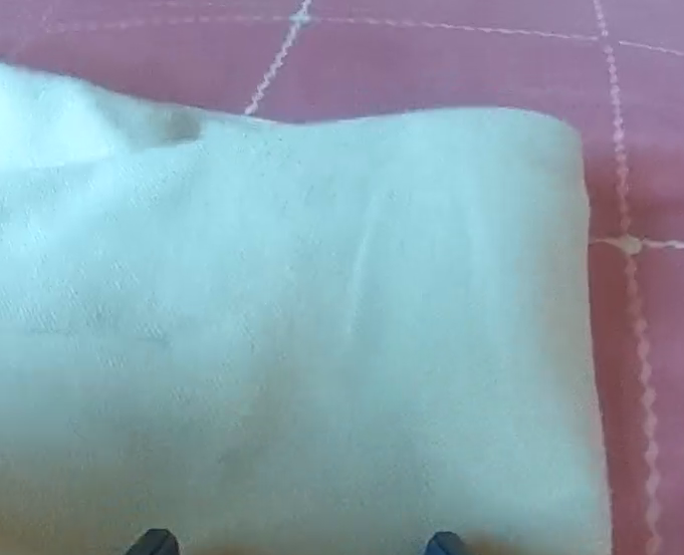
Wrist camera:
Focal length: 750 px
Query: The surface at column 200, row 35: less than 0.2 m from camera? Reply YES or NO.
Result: NO
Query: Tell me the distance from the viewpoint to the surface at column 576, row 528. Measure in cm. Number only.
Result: 14.9
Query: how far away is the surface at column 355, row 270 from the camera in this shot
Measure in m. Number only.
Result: 0.197
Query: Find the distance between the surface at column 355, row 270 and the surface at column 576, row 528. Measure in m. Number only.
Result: 0.087
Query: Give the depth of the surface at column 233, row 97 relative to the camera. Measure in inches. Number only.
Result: 11.9
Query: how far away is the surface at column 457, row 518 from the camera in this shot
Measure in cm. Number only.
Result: 15.4
